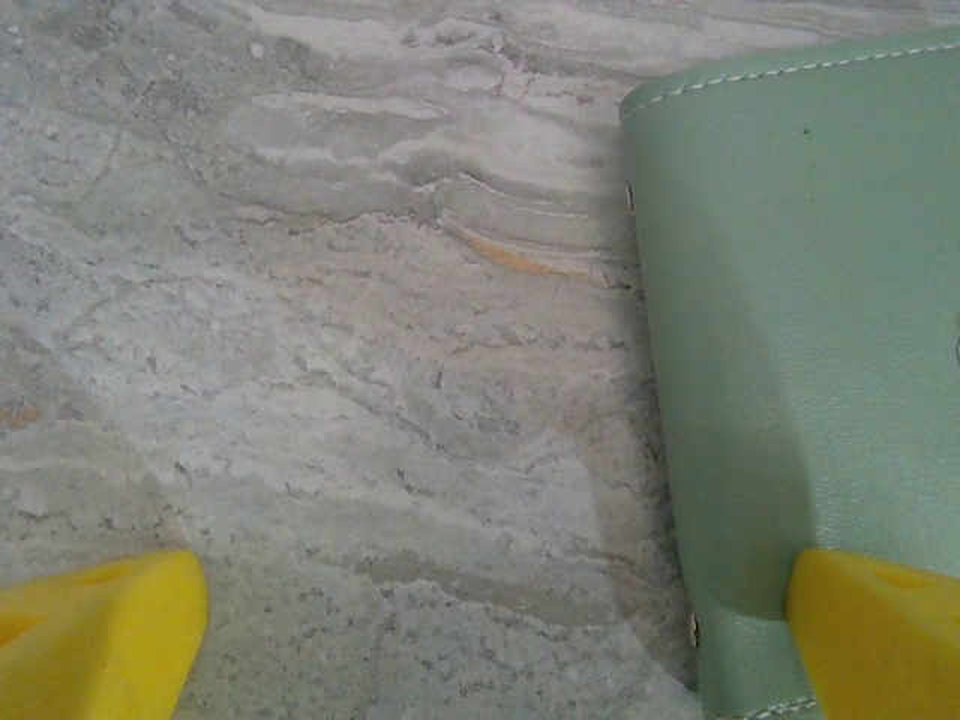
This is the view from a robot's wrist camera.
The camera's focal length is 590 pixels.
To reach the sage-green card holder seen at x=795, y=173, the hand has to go right.
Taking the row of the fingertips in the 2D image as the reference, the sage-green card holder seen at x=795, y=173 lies above it.
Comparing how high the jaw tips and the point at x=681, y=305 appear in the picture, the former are lower.
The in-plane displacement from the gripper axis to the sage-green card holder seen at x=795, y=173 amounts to 46 mm to the right and 59 mm up.
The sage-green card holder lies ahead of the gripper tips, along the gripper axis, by 26 mm.
